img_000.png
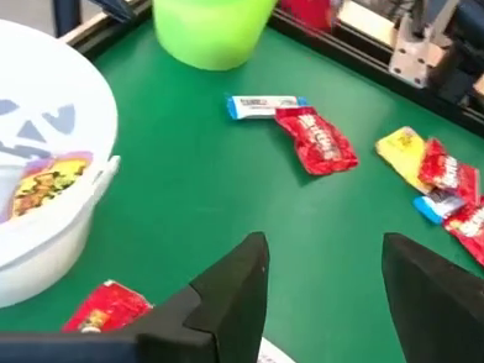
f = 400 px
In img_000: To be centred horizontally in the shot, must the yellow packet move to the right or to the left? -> right
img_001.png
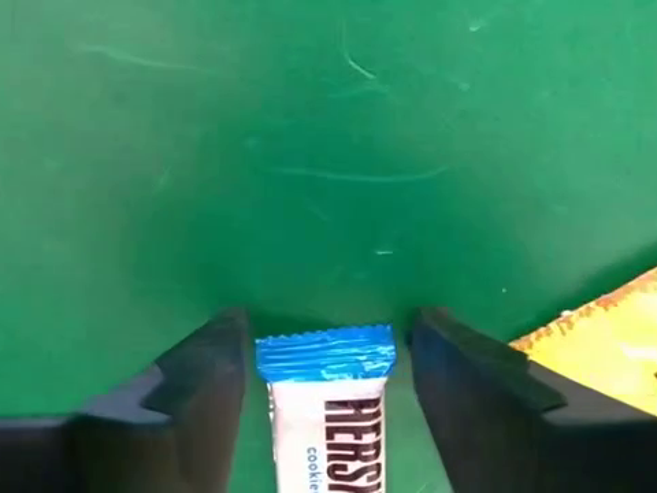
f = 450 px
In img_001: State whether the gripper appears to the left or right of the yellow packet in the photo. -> left
